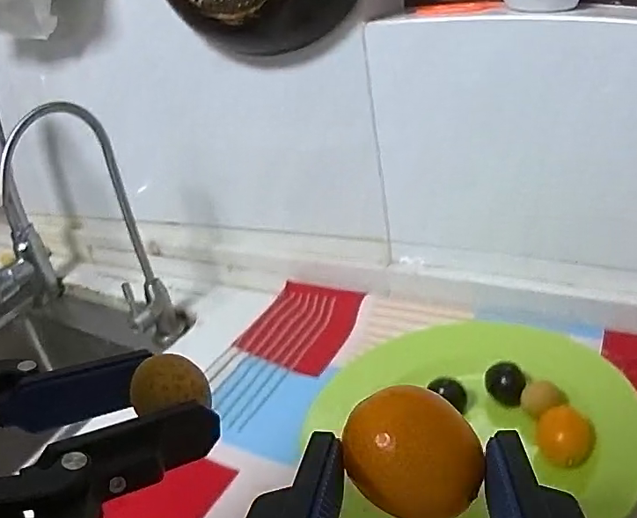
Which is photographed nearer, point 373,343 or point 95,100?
point 373,343

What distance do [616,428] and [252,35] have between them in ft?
1.261

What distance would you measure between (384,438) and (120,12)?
1.776ft

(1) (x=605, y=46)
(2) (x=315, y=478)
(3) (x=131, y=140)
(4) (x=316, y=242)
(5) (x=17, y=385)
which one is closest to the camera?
(2) (x=315, y=478)

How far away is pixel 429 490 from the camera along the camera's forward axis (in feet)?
0.353

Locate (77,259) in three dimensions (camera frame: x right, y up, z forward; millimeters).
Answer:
(-356, 4, 744)

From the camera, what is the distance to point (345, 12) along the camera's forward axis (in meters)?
0.371

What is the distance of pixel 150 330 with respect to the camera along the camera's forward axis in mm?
553

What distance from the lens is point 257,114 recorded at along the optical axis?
473 millimetres

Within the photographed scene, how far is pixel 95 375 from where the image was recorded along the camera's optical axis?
16.1 cm

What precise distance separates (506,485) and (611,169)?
0.308 metres

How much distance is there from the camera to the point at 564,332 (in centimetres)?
37.5

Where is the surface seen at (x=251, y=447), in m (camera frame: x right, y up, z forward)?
(-0.050, -0.129, 0.360)

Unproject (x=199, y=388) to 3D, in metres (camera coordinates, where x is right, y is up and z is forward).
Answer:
(-0.038, -0.039, 0.161)

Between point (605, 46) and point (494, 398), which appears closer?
point (605, 46)

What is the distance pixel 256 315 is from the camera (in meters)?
0.518

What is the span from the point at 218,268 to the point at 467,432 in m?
0.486

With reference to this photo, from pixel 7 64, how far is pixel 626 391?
0.843 metres

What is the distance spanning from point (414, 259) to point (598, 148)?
0.184 m

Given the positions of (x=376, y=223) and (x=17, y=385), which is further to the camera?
(x=376, y=223)

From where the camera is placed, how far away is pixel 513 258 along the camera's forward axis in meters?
0.405

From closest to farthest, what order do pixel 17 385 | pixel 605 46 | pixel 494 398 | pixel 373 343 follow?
pixel 17 385 < pixel 605 46 < pixel 494 398 < pixel 373 343

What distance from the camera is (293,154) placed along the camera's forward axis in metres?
0.473
